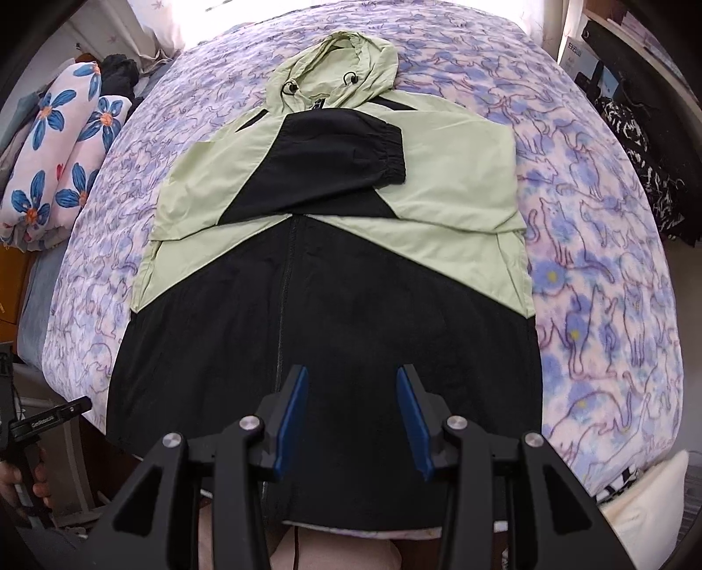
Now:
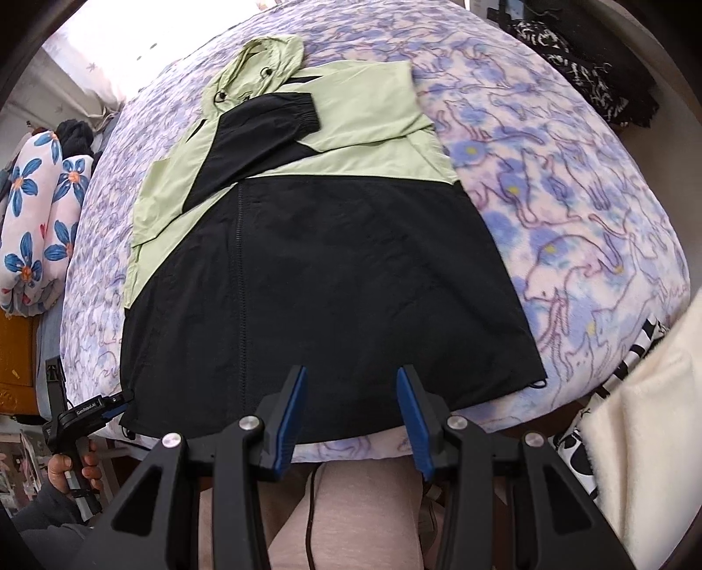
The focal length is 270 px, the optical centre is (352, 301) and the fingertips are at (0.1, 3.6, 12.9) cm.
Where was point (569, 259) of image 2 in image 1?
[592, 416]
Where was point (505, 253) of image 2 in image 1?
[546, 400]
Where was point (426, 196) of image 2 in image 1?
[500, 324]
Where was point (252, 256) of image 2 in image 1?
[296, 331]
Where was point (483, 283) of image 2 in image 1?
[519, 431]
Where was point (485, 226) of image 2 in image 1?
[541, 372]
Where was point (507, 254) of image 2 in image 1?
[547, 402]
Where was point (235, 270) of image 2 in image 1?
[275, 336]
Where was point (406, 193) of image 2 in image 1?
[483, 315]
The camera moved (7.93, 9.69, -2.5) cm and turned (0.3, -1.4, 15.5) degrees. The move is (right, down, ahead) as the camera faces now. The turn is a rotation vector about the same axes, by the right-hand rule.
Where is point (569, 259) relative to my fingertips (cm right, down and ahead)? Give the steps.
Same point in image 1: (592, 416)
Lens distortion: too large to triangulate
Depth ~ 20.9 cm
Right of the camera ~ 22.5 cm
Down from the camera ~ -4.4 cm
Offset = (right, down, depth) - fingertips = (22.5, -4.4, 20.9) - (0.1, 3.6, 12.9) = (22.4, -8.0, 8.0) cm
Would closing now pinch that exact spot? no
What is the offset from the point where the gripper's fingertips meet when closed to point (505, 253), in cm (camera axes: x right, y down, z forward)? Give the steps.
Same point in image 1: (546, 400)
Lens distortion: too large to triangulate
Depth ~ 23.9 cm
Right of the camera ~ 15.6 cm
Down from the camera ~ -4.9 cm
Offset = (right, down, depth) - fingertips = (15.6, -4.9, 23.9) - (0.1, 3.6, 12.9) = (15.5, -8.5, 11.0) cm
Would closing now pinch that exact spot? no
